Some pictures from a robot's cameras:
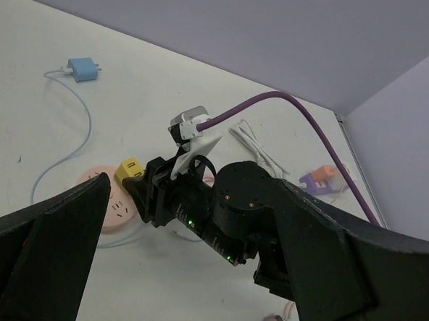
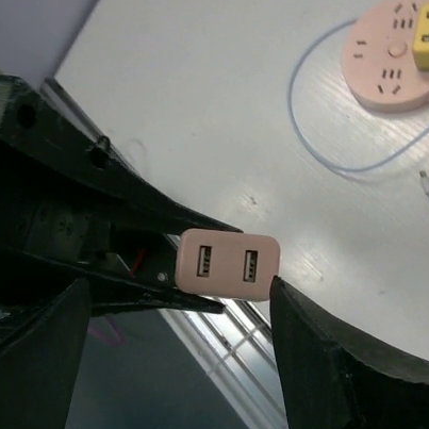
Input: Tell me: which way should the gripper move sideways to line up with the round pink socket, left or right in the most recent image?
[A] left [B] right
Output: [B] right
